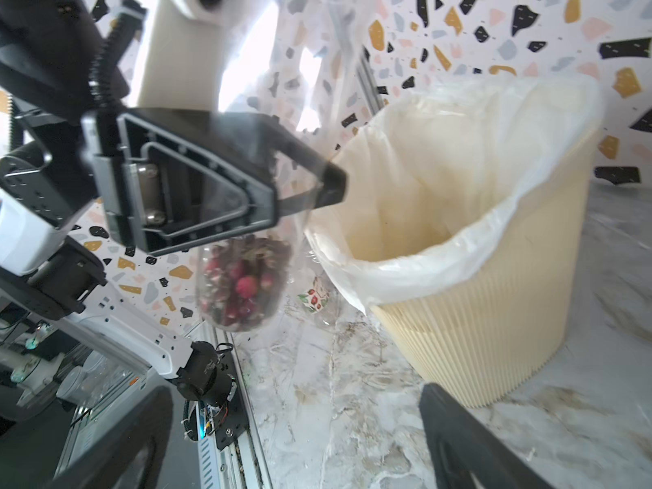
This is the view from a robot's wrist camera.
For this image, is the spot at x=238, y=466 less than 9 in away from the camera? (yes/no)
No

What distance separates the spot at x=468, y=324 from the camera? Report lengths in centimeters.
Approximately 26.0 cm.

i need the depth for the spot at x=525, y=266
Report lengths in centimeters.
Around 24.7 cm.

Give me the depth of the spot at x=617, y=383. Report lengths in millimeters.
Depth: 348 mm.

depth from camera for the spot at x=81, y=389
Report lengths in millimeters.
That's 780 mm.

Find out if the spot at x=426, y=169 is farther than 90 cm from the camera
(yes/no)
No

